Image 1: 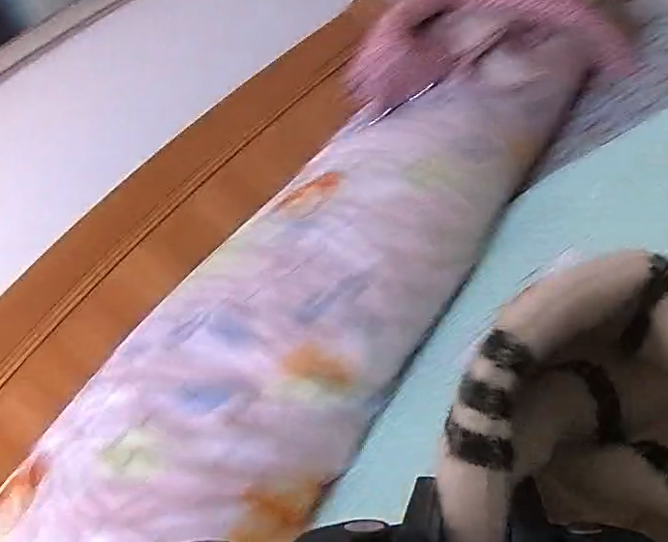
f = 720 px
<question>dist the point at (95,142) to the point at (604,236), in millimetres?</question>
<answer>1180</answer>
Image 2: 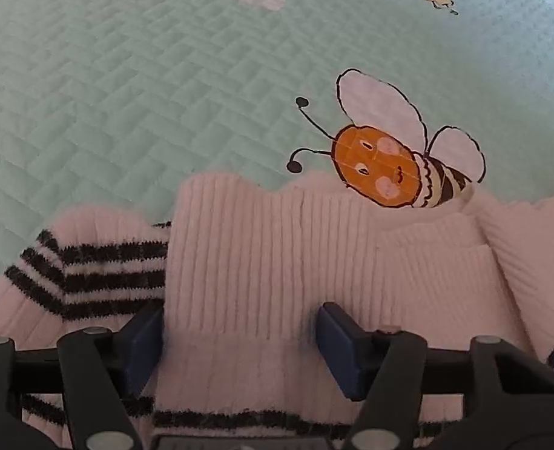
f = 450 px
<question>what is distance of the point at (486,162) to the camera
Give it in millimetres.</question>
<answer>291</answer>
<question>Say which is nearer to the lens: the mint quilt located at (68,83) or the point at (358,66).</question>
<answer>mint quilt located at (68,83)</answer>
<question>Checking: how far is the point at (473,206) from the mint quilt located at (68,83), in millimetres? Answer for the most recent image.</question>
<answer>251</answer>
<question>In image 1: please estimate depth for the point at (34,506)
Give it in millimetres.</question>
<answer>771</answer>
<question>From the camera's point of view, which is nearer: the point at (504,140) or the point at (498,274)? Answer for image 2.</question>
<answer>point at (498,274)</answer>
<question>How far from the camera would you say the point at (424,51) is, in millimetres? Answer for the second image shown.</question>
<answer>378</answer>
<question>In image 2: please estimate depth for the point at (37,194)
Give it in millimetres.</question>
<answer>193</answer>
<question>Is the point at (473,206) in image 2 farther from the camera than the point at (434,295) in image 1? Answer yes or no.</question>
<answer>No.</answer>
